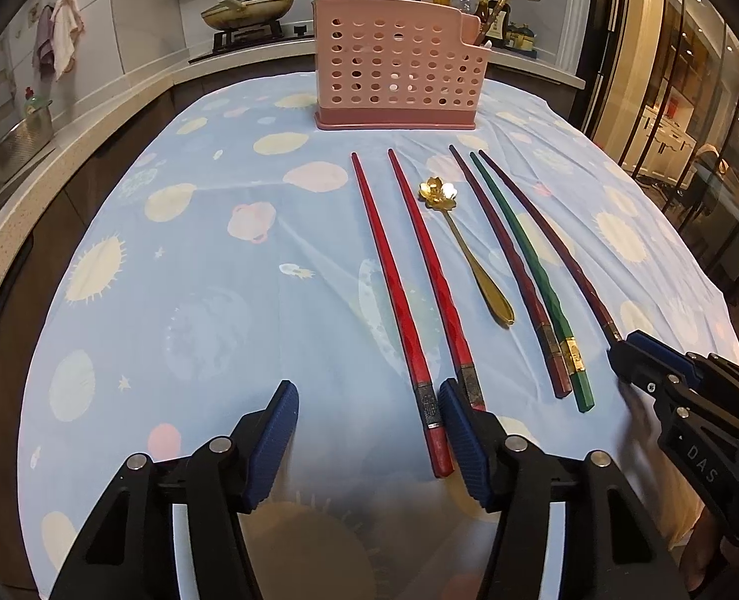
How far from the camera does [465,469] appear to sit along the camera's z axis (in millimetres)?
82

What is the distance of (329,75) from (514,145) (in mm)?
213

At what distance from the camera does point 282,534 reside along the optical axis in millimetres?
87

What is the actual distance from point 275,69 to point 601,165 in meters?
0.761

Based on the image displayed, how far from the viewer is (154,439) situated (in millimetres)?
103

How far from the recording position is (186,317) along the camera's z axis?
0.470 feet

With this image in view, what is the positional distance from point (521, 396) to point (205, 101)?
1.957ft

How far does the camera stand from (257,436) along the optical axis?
0.081 meters

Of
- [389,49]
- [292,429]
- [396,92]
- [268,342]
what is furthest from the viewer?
[396,92]

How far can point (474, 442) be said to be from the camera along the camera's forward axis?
79 millimetres

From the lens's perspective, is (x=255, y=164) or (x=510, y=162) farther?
(x=510, y=162)

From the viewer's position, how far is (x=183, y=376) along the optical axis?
124 millimetres

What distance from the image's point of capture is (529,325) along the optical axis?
5.79 inches

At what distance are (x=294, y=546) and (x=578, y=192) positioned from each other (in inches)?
13.71

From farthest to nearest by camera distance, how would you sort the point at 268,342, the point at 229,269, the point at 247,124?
the point at 247,124 > the point at 229,269 > the point at 268,342

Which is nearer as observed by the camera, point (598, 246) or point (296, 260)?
point (296, 260)

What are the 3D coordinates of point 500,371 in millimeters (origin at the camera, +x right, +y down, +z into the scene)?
(62, 33, 131)

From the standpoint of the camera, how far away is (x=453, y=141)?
0.898 feet

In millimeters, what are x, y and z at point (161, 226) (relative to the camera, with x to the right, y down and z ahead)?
(-157, -56, 187)

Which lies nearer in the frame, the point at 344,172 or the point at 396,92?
the point at 344,172

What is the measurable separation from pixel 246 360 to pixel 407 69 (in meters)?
0.293

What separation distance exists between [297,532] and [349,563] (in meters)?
0.023

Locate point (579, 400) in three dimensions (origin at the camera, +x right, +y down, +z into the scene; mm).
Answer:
(105, 50, 120)
